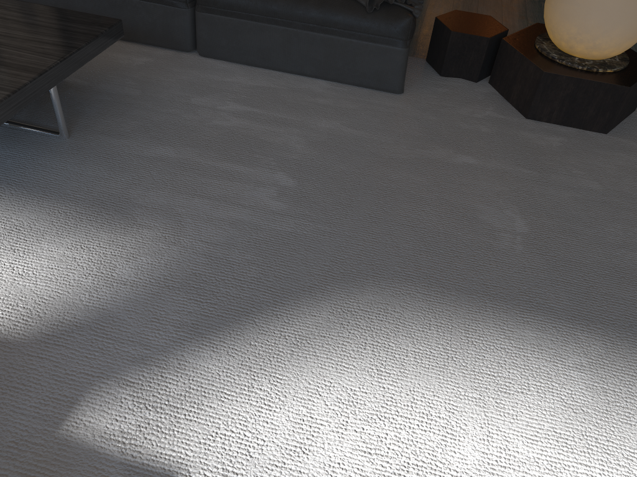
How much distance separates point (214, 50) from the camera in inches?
106

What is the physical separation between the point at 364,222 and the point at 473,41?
1.31m

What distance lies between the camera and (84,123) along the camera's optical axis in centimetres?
218

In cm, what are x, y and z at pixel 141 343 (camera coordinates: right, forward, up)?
(-46, 143, -27)

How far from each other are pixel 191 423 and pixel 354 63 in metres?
1.83

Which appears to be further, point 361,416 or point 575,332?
point 575,332

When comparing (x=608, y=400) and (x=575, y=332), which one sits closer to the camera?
(x=608, y=400)

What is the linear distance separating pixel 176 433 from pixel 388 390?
0.52 metres

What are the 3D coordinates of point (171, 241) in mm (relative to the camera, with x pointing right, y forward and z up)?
(-461, 1730, -9)

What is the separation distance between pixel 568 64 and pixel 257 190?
1527 millimetres

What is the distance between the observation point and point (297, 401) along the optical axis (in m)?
1.35

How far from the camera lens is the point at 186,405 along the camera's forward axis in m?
1.32

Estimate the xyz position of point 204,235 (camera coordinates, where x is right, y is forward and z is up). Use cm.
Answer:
(-36, 177, 1)

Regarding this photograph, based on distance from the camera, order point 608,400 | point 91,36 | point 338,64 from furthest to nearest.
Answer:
point 338,64 → point 91,36 → point 608,400

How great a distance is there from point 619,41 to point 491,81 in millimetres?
593

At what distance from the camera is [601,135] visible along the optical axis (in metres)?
2.48

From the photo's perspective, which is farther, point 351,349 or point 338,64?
point 338,64

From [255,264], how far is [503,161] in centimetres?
116

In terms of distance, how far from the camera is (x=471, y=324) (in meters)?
1.58

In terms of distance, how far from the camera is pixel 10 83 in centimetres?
176

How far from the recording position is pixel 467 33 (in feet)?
8.65

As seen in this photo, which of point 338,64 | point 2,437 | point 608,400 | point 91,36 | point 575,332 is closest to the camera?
point 2,437

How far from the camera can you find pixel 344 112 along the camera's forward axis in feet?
8.00
